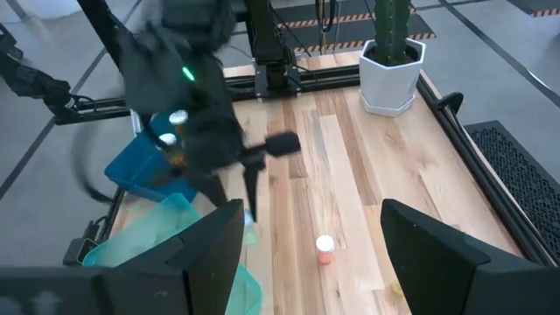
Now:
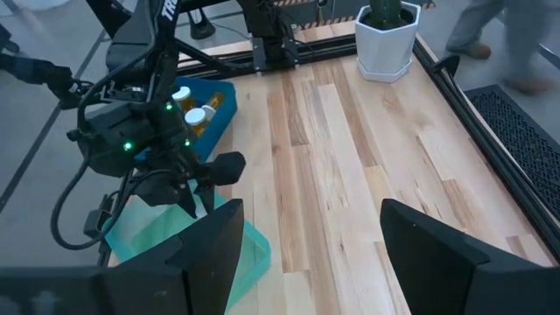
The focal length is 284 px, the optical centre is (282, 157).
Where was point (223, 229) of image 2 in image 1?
on the gripper
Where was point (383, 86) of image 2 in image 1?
[385, 120]
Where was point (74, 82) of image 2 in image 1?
[71, 97]
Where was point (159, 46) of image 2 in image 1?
moved
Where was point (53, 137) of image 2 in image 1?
[48, 146]
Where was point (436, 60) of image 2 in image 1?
[439, 98]
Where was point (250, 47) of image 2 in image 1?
[253, 72]
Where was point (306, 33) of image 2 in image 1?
[309, 61]
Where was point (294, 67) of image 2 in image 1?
[296, 95]
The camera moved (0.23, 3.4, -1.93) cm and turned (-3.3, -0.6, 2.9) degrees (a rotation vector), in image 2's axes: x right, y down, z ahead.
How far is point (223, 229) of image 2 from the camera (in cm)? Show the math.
Match in image 1: it moves with the camera, so can't triangulate
Estimated depth: about 8.4 cm
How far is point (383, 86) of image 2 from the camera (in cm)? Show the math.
Match in image 1: (385, 120)
Lens distortion: small
Corrected for the turn = (385, 120) rotated by (3.3, 0.6, -2.9) degrees = (387, 98)
Parallax in y = 98 - 86 = 12 px
Pixels from centre = 98 - 157 = -59 px
Depth = (focal length * move down - pixels from centre * move ahead) / parallax = (284 * 3.4 - (-59) * (-1.93)) / 12 = (965.6 - 113.87) / 12 = 851.73 / 12 = 71.0 cm
